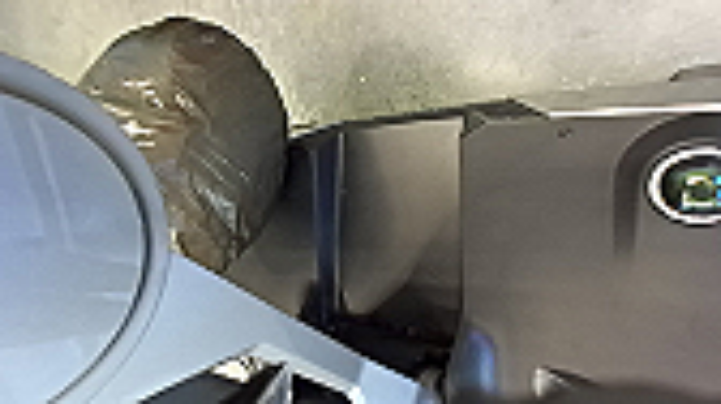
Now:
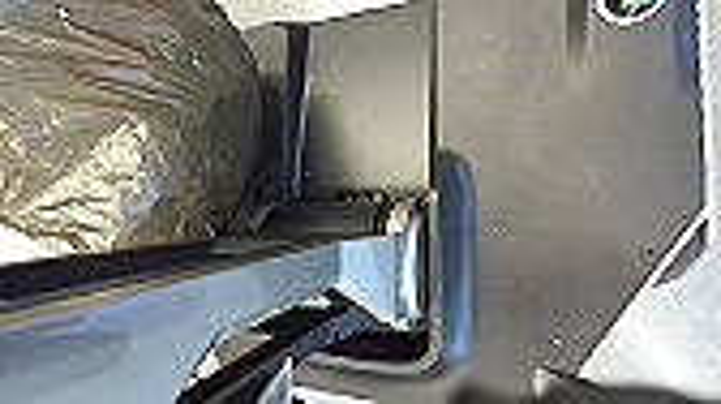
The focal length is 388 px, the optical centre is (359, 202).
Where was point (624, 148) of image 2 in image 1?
[678, 367]
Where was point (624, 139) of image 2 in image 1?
[678, 357]
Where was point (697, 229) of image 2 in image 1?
out of view
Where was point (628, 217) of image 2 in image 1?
out of view
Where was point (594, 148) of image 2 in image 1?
[639, 357]
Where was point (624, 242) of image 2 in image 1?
out of view
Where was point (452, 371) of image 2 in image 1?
out of view
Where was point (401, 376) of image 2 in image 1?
out of view
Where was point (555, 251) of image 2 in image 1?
out of view
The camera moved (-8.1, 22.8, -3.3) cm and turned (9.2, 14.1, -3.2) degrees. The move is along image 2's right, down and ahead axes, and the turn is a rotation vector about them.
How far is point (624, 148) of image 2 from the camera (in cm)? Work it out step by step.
In image 1: (678, 367)
Lens distortion: small
Without the rotation = (678, 367) rotated by (-9.2, -14.1, 3.2) degrees = (550, 428)
Shift in y = 428 - 148 = 280 px
Pixels from centre = 428 - 202 = 226 px
Depth = (focal length * move down - pixels from centre * move ahead) / shift = (388 * 22.8 - 226 * (-3.3)) / 280 = (8846.4 - (-745.8)) / 280 = 9592.2 / 280 = 34.3 cm
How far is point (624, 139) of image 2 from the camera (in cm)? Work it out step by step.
In image 1: (678, 357)
Lens distortion: small
Without the rotation = (678, 357) rotated by (-9.2, -14.1, 3.2) degrees = (550, 419)
Shift in y = 419 - 139 = 280 px
Pixels from centre = 419 - 202 = 217 px
Depth = (focal length * move down - pixels from centre * move ahead) / shift = (388 * 22.8 - 217 * (-3.3)) / 280 = (8846.4 - (-716.1)) / 280 = 9562.5 / 280 = 34.2 cm
